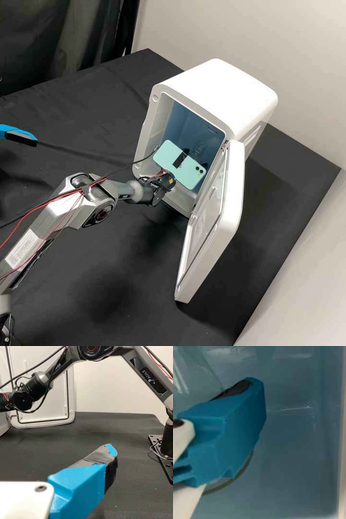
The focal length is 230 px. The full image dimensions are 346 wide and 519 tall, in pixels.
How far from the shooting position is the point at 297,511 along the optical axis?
0.155 metres

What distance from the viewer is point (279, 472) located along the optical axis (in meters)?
0.182

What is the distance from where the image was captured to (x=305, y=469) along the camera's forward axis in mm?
178

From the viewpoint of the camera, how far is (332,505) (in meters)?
0.152

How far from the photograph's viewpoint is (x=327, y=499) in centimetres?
15.6

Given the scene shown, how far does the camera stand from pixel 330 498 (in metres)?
0.156

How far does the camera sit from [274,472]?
18.3 cm

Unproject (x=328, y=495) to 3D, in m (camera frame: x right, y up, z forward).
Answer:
(0.048, -0.044, 0.158)

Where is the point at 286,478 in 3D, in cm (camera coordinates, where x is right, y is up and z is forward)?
(2.1, -3.5, 17.6)

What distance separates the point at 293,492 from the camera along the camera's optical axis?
0.166 m

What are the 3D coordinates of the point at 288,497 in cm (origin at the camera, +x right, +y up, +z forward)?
(2.1, -4.6, 16.4)

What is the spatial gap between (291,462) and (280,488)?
0.080ft

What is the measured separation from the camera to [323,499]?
0.157m
